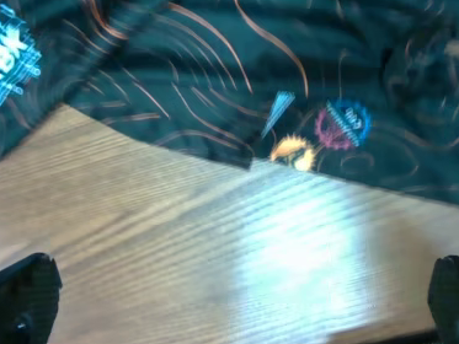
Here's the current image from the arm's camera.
1. What vertical jog, in the gripper's frame, puts the fingertips in line with the jersey, in cm?
The jersey is 1.1 cm up.
2. what's the side-to-side gap from the fingers to the jersey
In cm, please.
That's 0.4 cm to the left.
3. Depth of the jersey from the viewer, in cm?
I'd say 31.2 cm.
